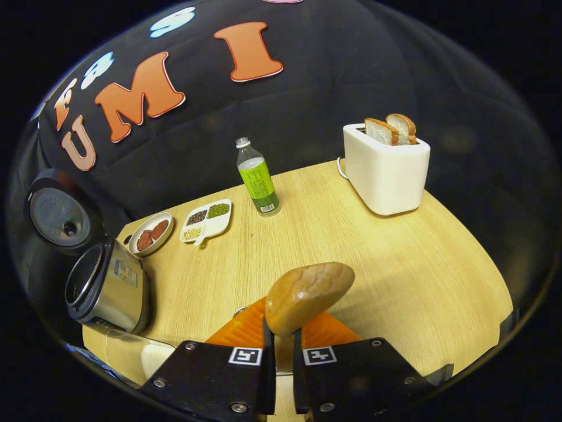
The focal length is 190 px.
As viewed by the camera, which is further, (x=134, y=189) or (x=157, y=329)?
(x=134, y=189)

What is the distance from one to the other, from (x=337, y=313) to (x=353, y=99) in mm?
624

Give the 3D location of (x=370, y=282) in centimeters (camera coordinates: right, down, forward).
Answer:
(13.4, 12.1, 24.0)

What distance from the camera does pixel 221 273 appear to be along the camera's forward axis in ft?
1.091

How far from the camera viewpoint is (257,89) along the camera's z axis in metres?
0.432

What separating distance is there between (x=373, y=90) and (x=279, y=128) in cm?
35.1

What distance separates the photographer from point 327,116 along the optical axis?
0.503 meters

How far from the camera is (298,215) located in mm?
412

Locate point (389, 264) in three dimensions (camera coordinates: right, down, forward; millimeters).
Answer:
(173, 96, 253)

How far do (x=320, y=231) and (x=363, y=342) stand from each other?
0.296 metres

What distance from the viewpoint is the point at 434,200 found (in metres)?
0.326

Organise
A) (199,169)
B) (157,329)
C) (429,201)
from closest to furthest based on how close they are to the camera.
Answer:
(157,329) → (429,201) → (199,169)

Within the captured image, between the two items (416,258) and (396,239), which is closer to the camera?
(416,258)

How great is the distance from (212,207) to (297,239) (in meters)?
0.292

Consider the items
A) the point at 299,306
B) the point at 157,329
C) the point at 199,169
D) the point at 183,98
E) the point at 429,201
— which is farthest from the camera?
the point at 199,169

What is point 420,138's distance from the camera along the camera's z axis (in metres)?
0.509

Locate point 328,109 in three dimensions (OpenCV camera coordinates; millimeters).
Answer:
(144, -352, 487)

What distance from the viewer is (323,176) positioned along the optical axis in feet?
1.718

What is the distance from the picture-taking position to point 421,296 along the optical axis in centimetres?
18.8

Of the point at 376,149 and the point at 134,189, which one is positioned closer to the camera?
the point at 376,149

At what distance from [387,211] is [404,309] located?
20.6cm

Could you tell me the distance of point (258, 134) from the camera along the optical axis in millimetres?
533

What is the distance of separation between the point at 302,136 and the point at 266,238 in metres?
0.380
